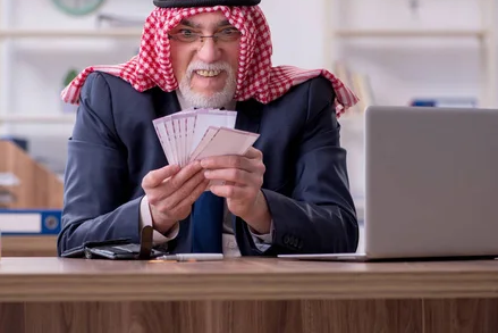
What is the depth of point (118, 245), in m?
1.862
